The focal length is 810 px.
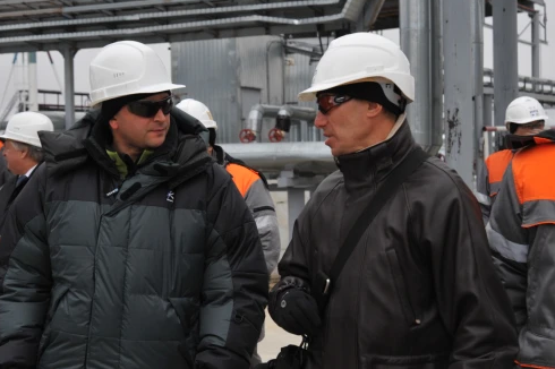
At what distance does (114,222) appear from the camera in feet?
8.74

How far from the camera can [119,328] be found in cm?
261

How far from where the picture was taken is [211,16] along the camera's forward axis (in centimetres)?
1858

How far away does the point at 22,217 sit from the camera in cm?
278

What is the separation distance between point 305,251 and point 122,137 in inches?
30.5

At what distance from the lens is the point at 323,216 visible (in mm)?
2492

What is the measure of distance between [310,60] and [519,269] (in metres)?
21.0

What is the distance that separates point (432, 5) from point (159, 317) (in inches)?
297

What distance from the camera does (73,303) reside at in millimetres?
2641

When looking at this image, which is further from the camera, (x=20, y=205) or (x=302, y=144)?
(x=302, y=144)

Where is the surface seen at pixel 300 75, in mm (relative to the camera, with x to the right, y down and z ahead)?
(657, -3102, 23069)

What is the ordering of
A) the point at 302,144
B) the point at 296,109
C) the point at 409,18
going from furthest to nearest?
the point at 296,109 → the point at 302,144 → the point at 409,18

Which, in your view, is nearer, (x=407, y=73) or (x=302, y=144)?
(x=407, y=73)

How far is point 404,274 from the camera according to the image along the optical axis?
7.45ft

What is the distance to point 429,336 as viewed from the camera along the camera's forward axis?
2267 mm

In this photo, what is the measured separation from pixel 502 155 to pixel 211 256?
2.92 metres

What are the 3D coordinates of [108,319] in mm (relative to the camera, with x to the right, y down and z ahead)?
(-544, 435, 2613)

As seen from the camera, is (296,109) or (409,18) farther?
(296,109)

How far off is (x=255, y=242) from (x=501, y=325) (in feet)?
3.16

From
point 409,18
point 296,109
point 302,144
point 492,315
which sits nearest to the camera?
point 492,315

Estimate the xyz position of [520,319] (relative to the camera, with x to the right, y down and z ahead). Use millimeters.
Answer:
(746, 416, 2546)

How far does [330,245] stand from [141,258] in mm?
637

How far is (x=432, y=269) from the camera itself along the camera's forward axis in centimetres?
227
